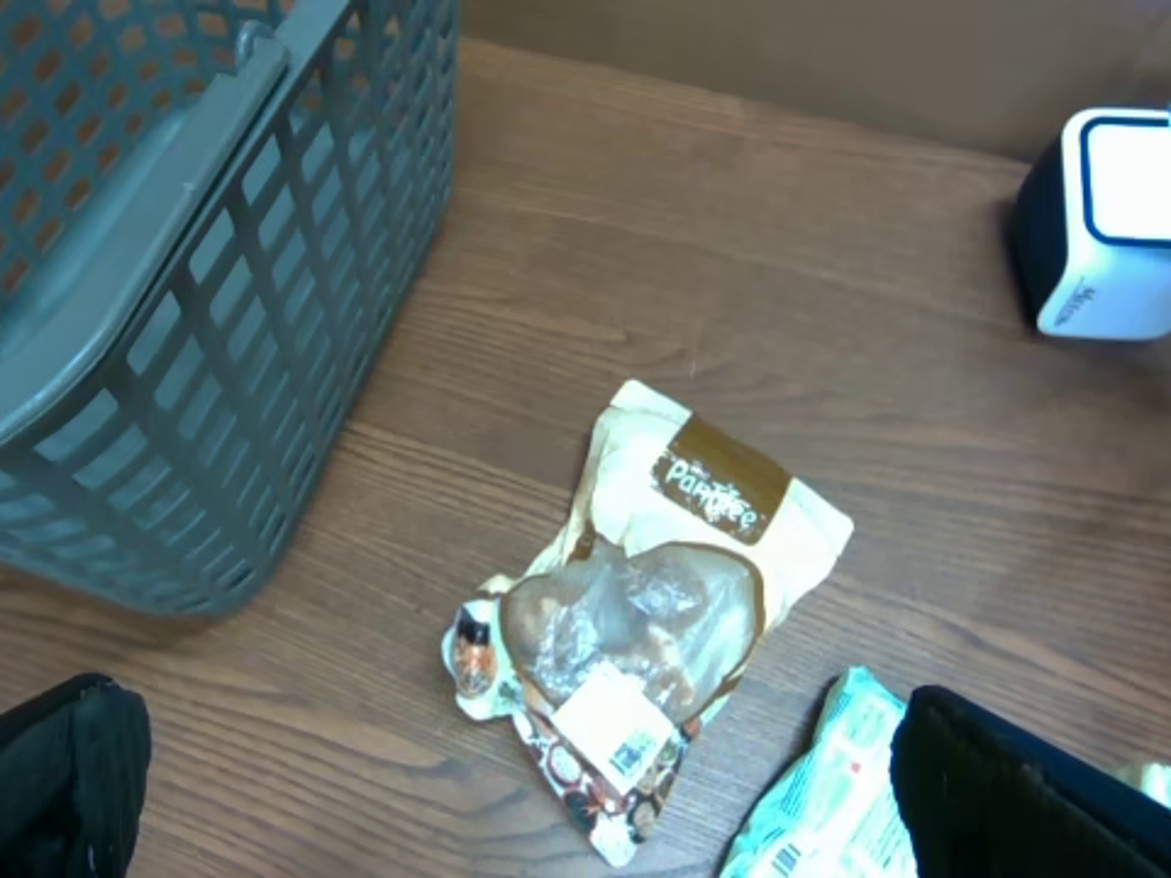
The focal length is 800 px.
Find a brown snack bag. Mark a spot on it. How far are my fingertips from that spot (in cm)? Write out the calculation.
Where the fingertips would meet: at (505, 722), depth ~ 9.5 cm
Brown snack bag: at (598, 647), depth ~ 38.9 cm
Forward = object depth - fingertip depth = 38.9 - 9.5 = 29.4 cm
Right of the fingertips ~ 4.3 cm
Down from the fingertips ~ 6.7 cm
Straight-line distance = sqrt(forward**2 + right**2 + down**2) = sqrt(29.4**2 + 4.3**2 + 6.7**2) = 30.5 cm
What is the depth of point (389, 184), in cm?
39.6
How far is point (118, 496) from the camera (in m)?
0.267
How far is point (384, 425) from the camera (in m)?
0.493
